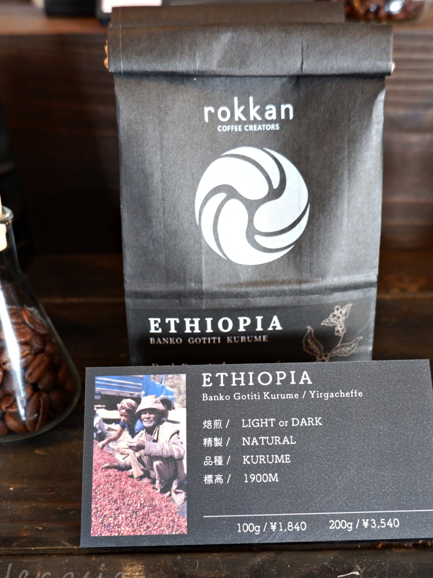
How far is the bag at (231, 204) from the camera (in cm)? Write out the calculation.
Edges: (247, 3), (247, 361)
Actual size ≈ 13.3 cm
Size in the image = 361 − 3 = 358 px
Focal length ≈ 640 px
Distance = focal length × actual size / size in the image = 640 × 13.3 / 358 = 23.8 cm
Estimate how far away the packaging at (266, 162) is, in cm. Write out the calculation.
Edges: (248, 3), (248, 362)
Actual size ≈ 13.4 cm
Size in the image = 362 − 3 = 359 px
Distance = focal length × actual size / size in the image = 640 × 13.4 / 359 = 23.9 cm
